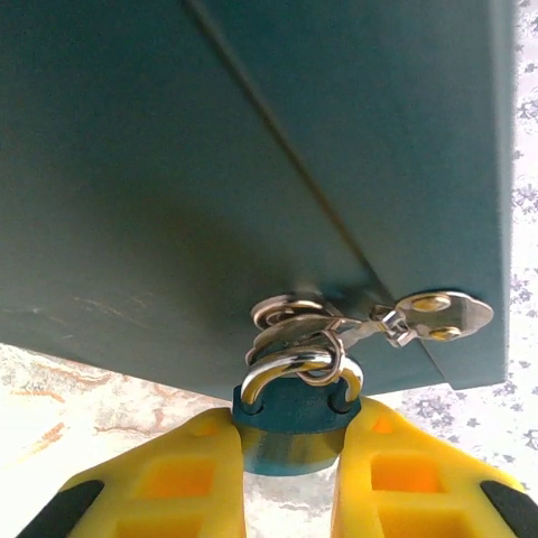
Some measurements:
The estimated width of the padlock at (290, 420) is 0.025 m.
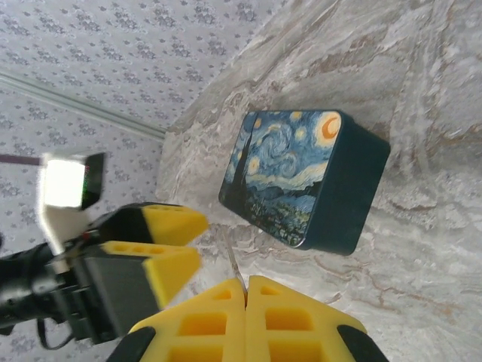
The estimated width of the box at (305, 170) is 0.127 m.
